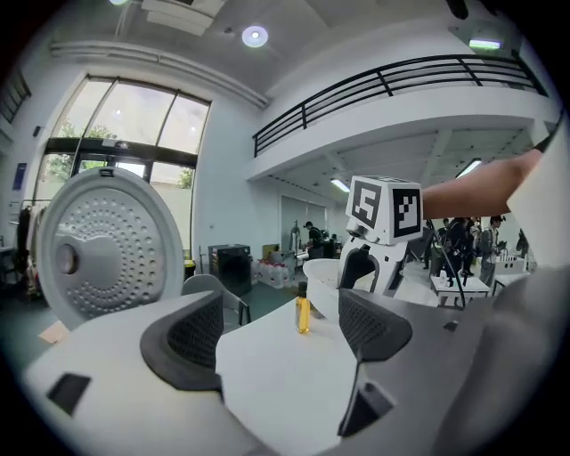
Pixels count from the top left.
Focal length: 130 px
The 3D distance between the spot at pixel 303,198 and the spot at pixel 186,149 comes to 4.7 meters.
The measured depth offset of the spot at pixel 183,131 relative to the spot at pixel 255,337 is 2.3 meters.
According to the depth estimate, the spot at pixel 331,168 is 3.7 meters from the camera.
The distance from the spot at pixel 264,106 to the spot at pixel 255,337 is 6.2 meters.
